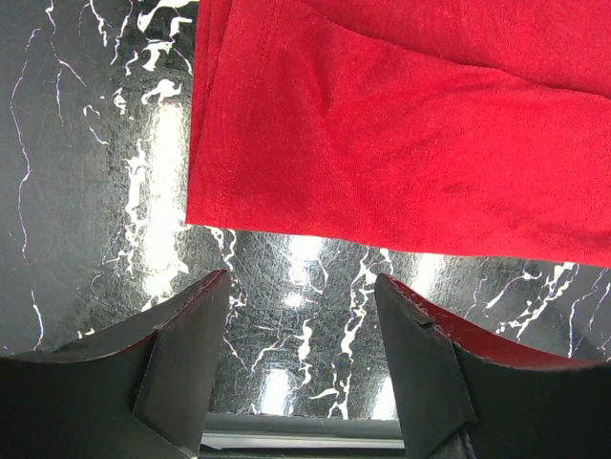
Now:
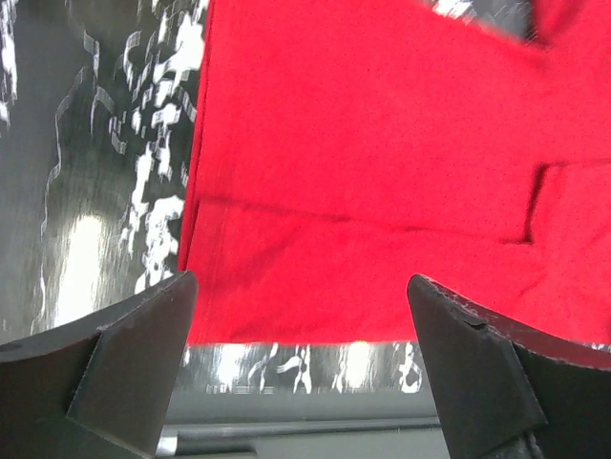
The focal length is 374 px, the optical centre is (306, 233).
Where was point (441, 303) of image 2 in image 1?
on the gripper
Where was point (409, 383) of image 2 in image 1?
hidden
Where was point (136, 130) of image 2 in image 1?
[123, 119]
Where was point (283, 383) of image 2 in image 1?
[315, 412]
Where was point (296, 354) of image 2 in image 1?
[333, 386]
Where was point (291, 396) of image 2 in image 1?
[324, 420]
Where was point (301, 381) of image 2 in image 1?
[335, 409]
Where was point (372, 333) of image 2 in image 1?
hidden
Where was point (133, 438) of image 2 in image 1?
on the gripper
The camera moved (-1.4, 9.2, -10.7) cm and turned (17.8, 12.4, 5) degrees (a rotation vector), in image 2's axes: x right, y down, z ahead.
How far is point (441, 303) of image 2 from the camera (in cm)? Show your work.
Match in image 1: it moves with the camera, so can't triangulate
Depth ≈ 11.5 cm
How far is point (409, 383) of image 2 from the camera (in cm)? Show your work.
Match in image 1: hidden, so can't triangulate
Depth ≈ 40.0 cm
